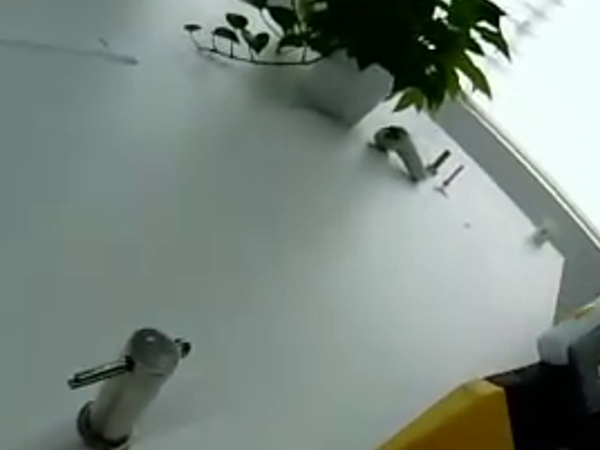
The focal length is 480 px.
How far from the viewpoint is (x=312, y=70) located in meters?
0.80

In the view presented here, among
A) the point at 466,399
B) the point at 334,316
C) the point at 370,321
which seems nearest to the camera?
the point at 466,399

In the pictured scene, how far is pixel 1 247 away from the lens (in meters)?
0.21

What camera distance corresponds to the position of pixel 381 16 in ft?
2.29

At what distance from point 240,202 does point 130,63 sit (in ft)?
0.74

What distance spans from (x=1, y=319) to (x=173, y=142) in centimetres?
25.3

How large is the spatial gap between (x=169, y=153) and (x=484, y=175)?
1475 mm

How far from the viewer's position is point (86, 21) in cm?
49.6

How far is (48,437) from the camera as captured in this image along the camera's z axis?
0.16 m

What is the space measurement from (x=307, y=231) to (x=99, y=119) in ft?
0.70

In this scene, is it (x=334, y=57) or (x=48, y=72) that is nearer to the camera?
(x=48, y=72)

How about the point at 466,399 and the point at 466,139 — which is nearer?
the point at 466,399

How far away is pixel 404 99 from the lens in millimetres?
919

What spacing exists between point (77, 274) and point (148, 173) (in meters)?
0.13

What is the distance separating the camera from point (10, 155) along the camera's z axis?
266 mm

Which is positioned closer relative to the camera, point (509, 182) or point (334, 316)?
point (334, 316)

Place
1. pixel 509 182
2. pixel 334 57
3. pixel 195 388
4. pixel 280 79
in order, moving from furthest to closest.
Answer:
pixel 509 182, pixel 280 79, pixel 334 57, pixel 195 388

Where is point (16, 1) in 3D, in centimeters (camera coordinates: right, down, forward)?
(-32.5, -26.3, 42.8)

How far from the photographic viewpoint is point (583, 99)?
6.552ft

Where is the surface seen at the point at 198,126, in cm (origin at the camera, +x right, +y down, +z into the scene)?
(-10.3, -10.0, 46.4)

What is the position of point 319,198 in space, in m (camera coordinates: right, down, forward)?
(0.020, -0.029, 0.515)

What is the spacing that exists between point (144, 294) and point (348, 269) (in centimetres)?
22.1

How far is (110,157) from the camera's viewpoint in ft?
1.10
